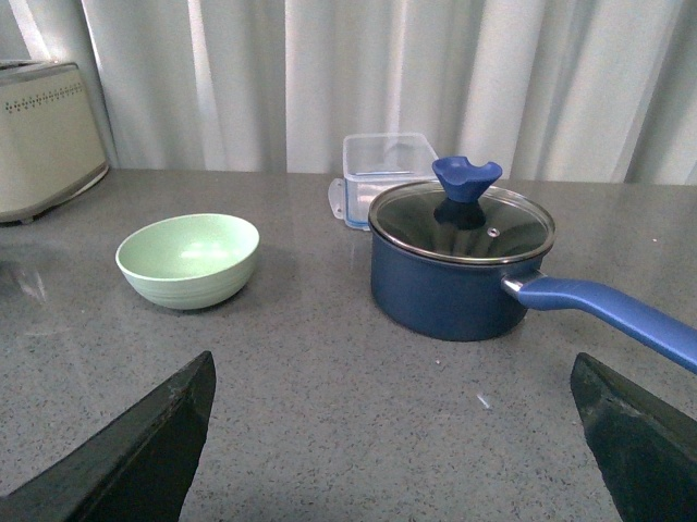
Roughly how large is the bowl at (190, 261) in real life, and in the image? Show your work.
True span ≈ 12.4 cm
Edge pixels: (119, 266), (256, 257)
Span in pixels = √((256 − 119)² + (266 − 257)²) = 137 px
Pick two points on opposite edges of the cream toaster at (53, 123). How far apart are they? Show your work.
True span ≈ 21.1 cm
Edge pixels: (53, 63), (53, 206)
Span in pixels = 206 − 63 = 143 px
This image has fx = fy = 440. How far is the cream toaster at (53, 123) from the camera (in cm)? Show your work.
Depth = focal length × true span / span in pixels = 440 × 21.1 / 143 = 64.9 cm
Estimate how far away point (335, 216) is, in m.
0.613
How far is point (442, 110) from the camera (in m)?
0.719
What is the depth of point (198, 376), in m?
0.089
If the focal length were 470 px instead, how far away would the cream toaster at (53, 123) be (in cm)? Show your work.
Depth = focal length × true span / span in pixels = 470 × 21.1 / 143 = 69.3 cm
